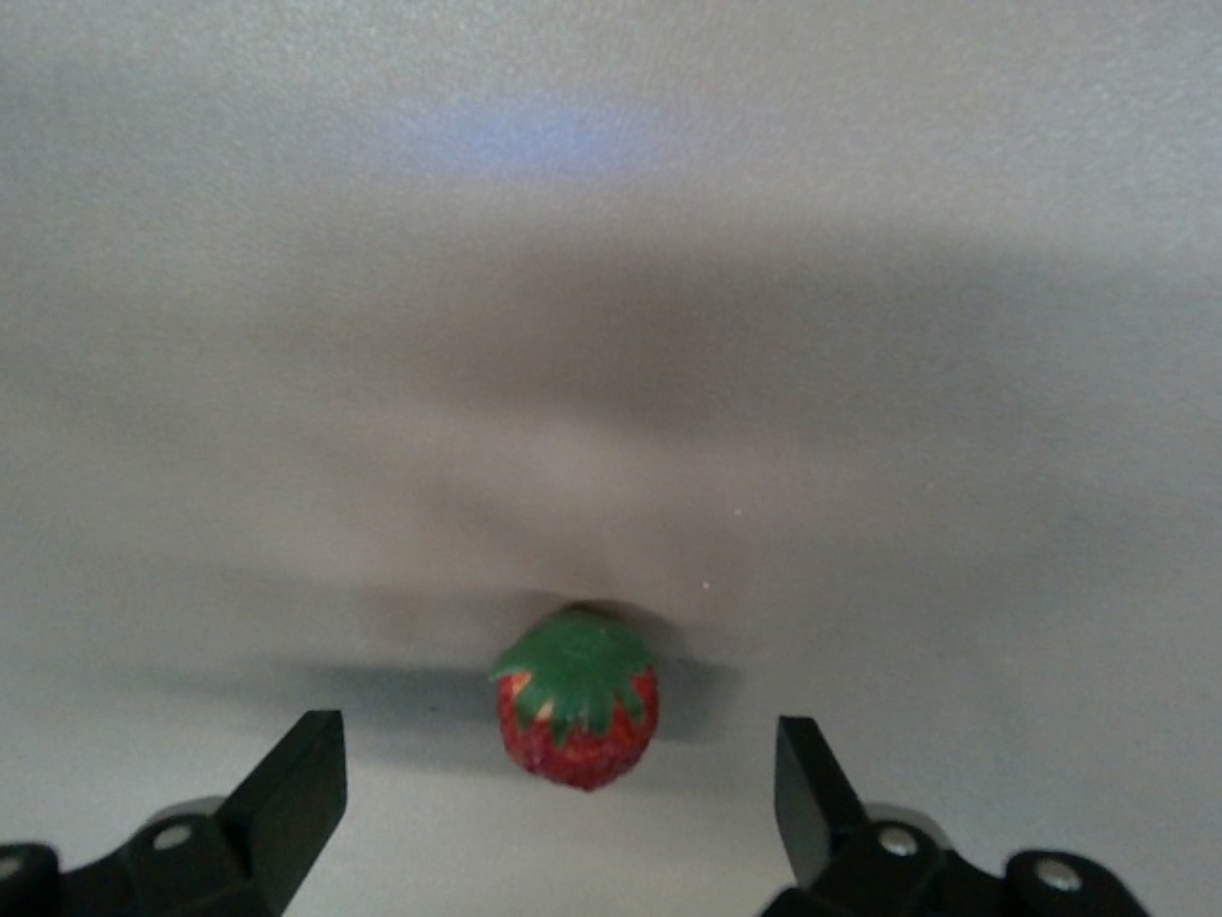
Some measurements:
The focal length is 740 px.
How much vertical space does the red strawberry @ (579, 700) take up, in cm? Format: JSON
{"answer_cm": 2.5}
